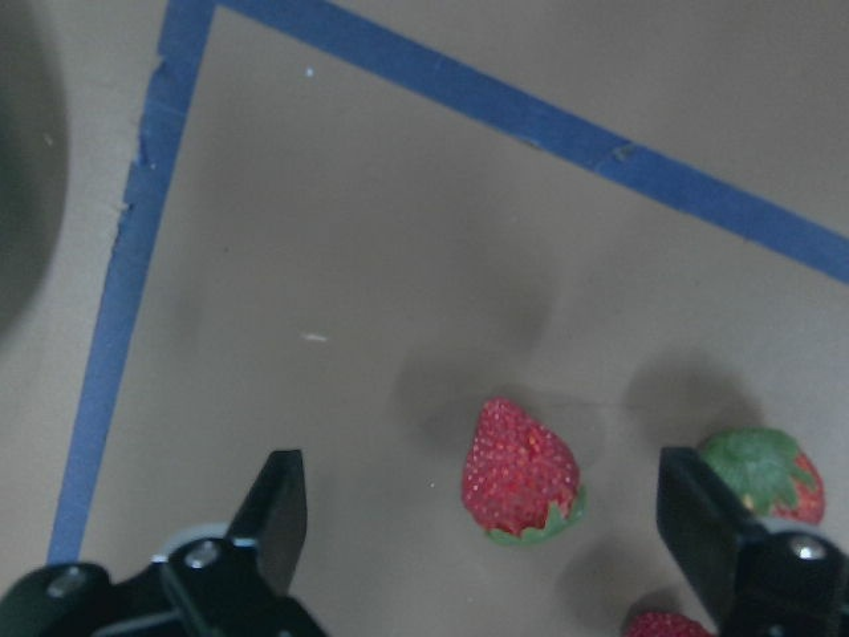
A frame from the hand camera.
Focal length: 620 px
### What's the planar correction from the current tool axis to the strawberry at (523,491)?
Relative to where the gripper currently aims, the strawberry at (523,491) lies 1.0 cm to the right and 0.3 cm down.

### Give the depth of the strawberry at (523,491) relative to the camera.
From where the picture was taken, the strawberry at (523,491) is about 15.3 cm away.

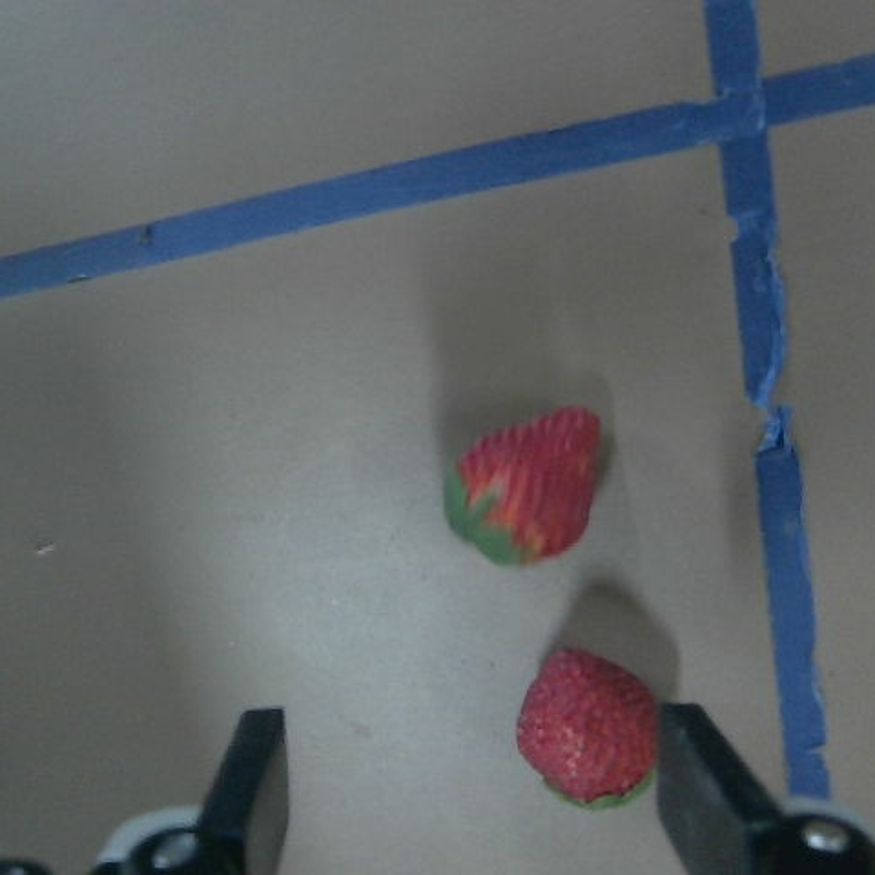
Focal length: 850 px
### What's the planar correction from the current tool axis to the strawberry at (518,493)?
Relative to where the gripper currently aims, the strawberry at (518,493) lies 1.2 cm to the right and 4.3 cm up.

### Give the depth of the strawberry at (518,493) relative to the camera.
From where the picture was taken, the strawberry at (518,493) is about 18.5 cm away.

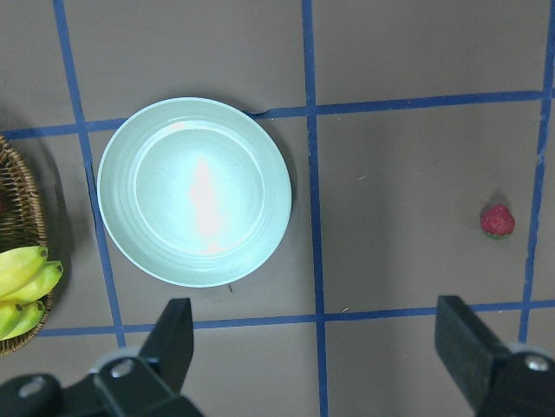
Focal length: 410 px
### What's the planar correction from the current tool axis to the plate at (193,184)?
Relative to where the gripper currently aims, the plate at (193,184) lies 11.3 cm to the left and 0.6 cm up.

### Give the depth of the plate at (193,184) relative to the camera.
From where the picture was taken, the plate at (193,184) is about 42.8 cm away.

